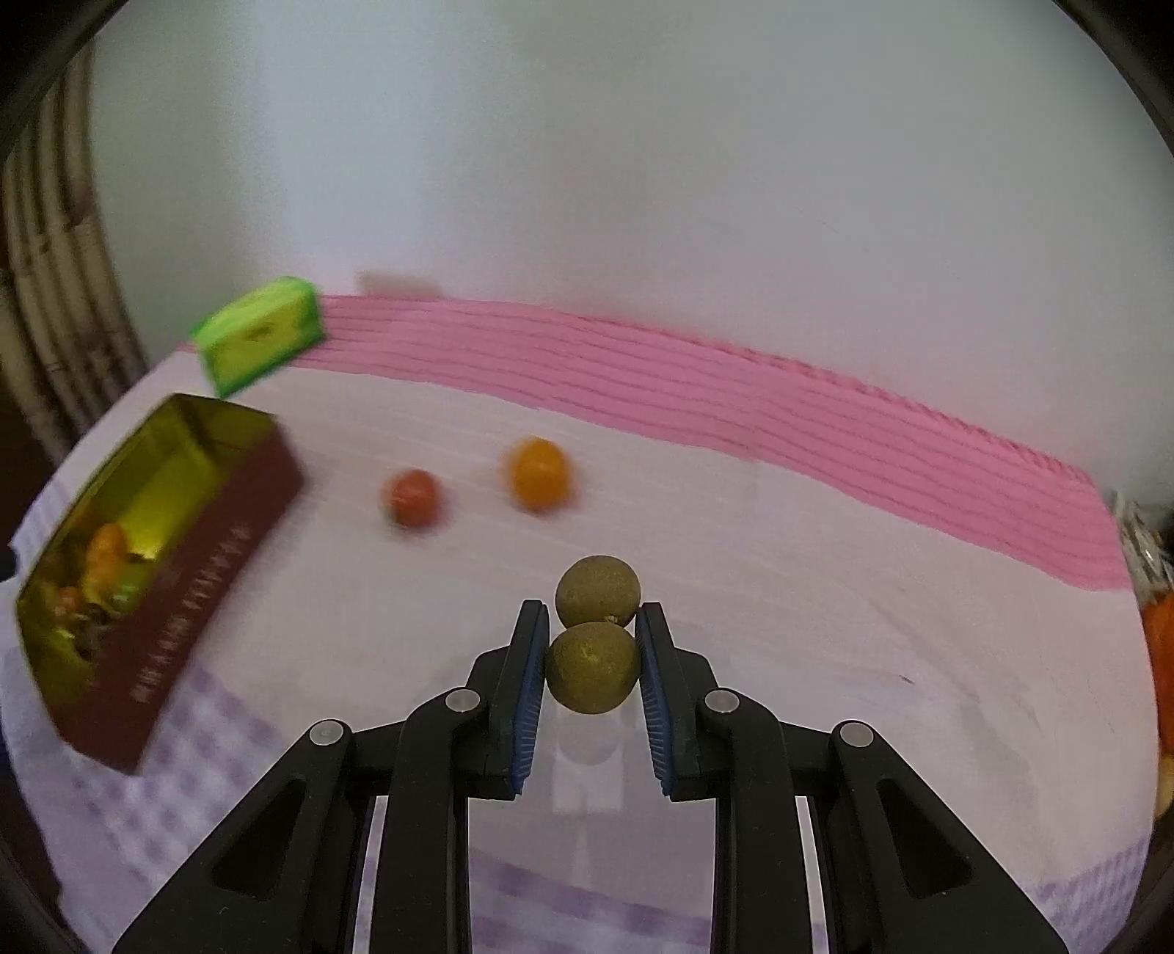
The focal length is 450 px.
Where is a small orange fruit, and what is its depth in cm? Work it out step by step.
Pixel: (539, 473)
Opposite edges: (531, 438), (547, 513)
Size in pixels = √((547 - 531)² + (513 - 438)²) = 77 px
Physical size ≈ 4.0 cm
Distance from the camera = focal length · physical size / size in pixels = 450 · 4.0 / 77 = 23.4 cm
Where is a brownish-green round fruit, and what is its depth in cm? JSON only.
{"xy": [591, 668], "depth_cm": 10.1}
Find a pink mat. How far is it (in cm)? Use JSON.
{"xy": [734, 382], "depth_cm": 33.2}
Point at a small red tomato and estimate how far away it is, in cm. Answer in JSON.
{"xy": [412, 497], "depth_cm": 21.6}
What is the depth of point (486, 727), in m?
0.074
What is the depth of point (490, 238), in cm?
36.4
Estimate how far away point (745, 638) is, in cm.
19.5
